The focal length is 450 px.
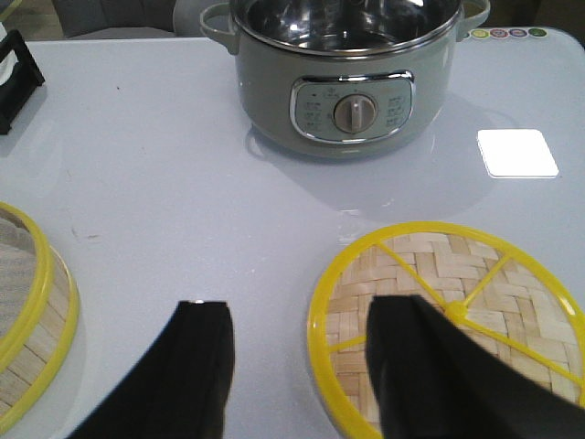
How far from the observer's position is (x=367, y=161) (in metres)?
0.515

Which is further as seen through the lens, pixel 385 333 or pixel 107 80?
pixel 107 80

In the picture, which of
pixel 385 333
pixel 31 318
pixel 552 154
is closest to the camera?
pixel 385 333

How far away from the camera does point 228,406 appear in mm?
344

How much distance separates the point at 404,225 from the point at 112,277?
0.279 meters

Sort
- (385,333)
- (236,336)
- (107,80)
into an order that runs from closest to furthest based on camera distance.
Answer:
(385,333)
(236,336)
(107,80)

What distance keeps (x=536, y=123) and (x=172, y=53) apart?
51.2 centimetres

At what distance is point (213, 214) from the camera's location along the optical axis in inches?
18.58

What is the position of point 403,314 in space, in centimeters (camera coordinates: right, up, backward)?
(2.7, -2.4, -10.5)

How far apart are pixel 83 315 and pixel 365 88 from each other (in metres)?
0.325

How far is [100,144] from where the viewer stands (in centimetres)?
55.3

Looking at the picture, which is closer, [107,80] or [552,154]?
[552,154]

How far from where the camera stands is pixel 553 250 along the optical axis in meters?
0.426

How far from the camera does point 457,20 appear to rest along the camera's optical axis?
0.440 metres

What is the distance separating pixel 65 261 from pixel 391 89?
0.353 meters

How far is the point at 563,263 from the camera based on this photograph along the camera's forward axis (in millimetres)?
415

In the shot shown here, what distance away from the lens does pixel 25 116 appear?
597 mm

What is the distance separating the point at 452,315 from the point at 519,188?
216mm

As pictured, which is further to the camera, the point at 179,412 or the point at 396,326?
the point at 396,326

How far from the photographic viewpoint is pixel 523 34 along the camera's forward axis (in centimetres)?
68.3

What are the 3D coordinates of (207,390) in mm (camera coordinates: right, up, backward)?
(-14, -31, -78)

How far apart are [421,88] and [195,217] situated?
0.264 m

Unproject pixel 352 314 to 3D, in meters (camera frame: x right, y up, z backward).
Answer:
(0.050, -0.084, -0.360)
